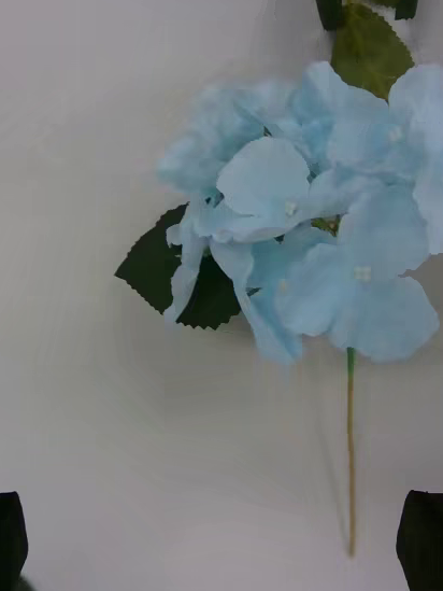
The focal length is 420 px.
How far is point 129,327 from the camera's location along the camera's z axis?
0.865 ft

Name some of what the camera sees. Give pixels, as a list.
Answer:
- bloom [314,243]

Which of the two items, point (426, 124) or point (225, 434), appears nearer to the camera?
point (426, 124)

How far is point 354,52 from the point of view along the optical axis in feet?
0.731

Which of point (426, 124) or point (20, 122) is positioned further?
point (20, 122)

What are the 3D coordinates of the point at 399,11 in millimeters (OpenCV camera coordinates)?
(91, -145, 214)

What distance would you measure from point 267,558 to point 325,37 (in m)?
0.322

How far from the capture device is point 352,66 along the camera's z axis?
0.225 m

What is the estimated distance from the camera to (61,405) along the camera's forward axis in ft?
0.906

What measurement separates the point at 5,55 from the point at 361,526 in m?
0.365

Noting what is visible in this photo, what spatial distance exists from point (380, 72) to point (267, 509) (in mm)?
269

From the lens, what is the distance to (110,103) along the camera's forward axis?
24.4cm

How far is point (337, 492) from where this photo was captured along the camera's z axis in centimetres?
26.8

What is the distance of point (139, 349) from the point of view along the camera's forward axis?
0.265m

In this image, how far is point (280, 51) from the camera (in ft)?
0.761

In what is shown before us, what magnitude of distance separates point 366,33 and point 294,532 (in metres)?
0.299

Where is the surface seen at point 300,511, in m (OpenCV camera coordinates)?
(0.051, 0.140, 0.273)
